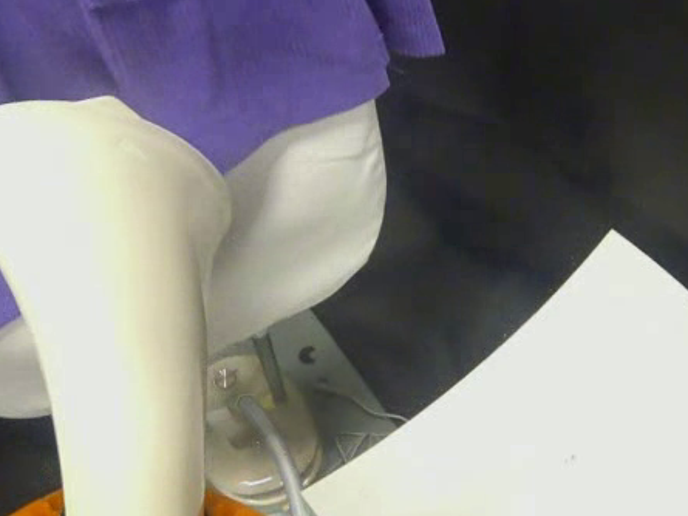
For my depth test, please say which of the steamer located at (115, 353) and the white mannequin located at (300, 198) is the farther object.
the white mannequin
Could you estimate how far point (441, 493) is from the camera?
approx. 40.6 centimetres
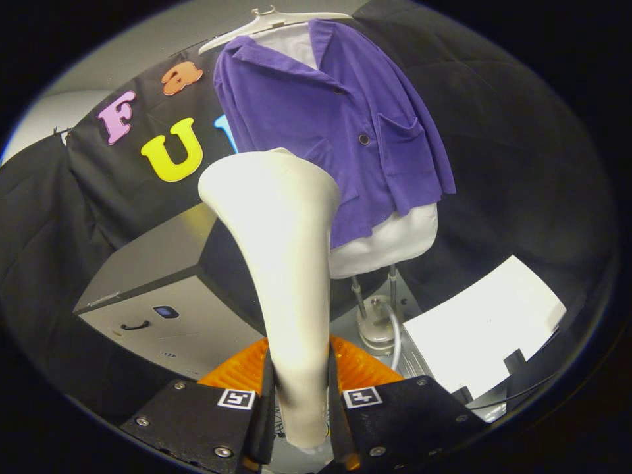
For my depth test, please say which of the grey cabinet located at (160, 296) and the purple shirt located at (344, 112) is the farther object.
the purple shirt
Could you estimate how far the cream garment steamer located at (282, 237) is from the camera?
approx. 10.7 centimetres
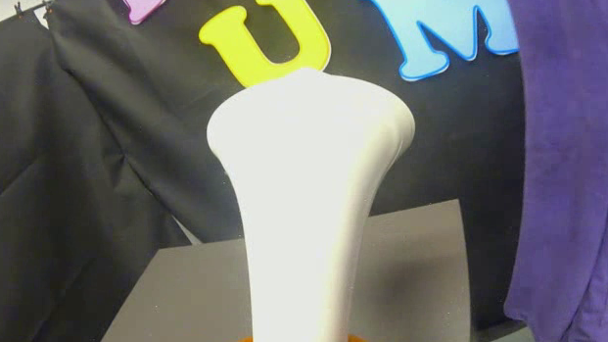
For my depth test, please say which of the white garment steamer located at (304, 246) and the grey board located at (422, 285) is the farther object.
the grey board
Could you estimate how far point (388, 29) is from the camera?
approx. 60.8 centimetres
